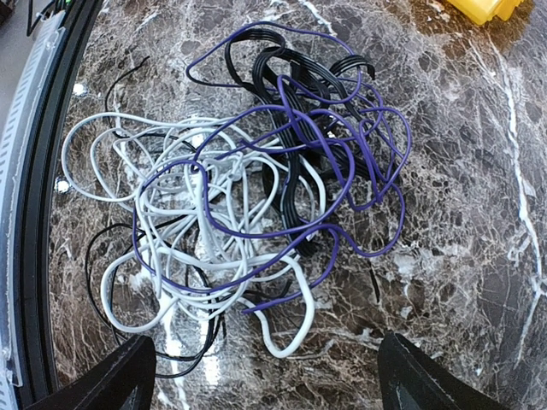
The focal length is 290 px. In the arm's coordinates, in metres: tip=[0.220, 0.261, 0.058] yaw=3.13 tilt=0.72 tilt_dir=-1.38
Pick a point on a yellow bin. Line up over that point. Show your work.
Yellow bin: pixel (477, 16)
Spot straight below the gripper: (283, 331)
Gap right in the picture ~ 0.147 m
Gap up in the picture ~ 0.189 m
Picture right, in the arm's axes = (cos(yaw), sin(yaw)) = (cos(3.13), sin(3.13)) = (-1.000, 0.012)
Picture up, in the arm's axes = (-sin(yaw), cos(yaw)) = (-0.012, -1.000)
Move = gap right * picture right + gap up * picture up = 0.147 * (-1.000, 0.012) + 0.189 * (-0.012, -1.000) = (-0.149, -0.187) m
Target = tip + move = (0.220, 0.261) + (-0.149, -0.187) = (0.071, 0.074) m
Distance to move = sqrt((-0.149)**2 + (-0.187)**2) = 0.239 m
Lined up before the move (within 0.02 m)? 0.239 >= 0.02, so no
